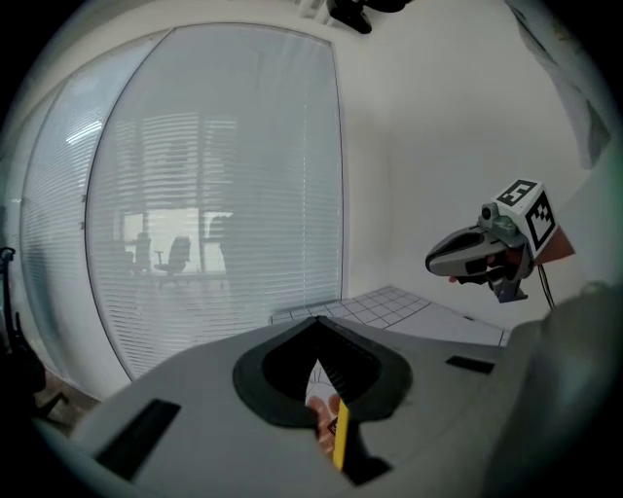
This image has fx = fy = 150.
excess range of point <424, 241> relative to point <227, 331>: 2.8 inches
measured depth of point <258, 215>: 18.0 inches
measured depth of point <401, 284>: 24.6 inches
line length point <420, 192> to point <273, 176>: 23.1 inches
